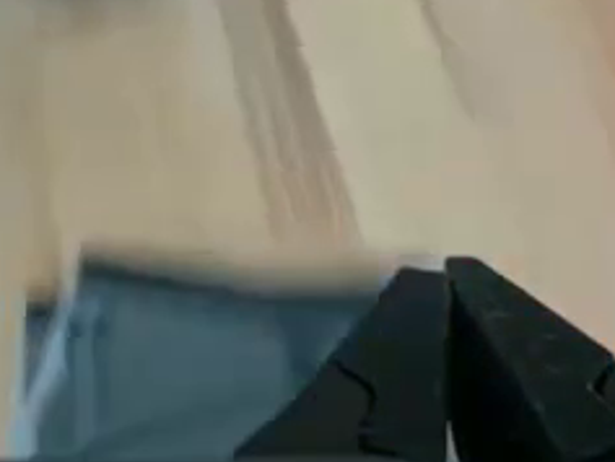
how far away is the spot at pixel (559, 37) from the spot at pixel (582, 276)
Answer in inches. Straight line: 3.2 in.
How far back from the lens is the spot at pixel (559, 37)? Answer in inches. It's about 10.7 in away.
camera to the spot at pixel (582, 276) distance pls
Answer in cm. I'd estimate 24.4 cm.
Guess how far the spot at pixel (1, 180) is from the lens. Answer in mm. I'd estimate 290 mm.
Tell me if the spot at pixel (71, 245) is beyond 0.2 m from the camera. yes
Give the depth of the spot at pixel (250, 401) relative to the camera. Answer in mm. It's about 243 mm away.
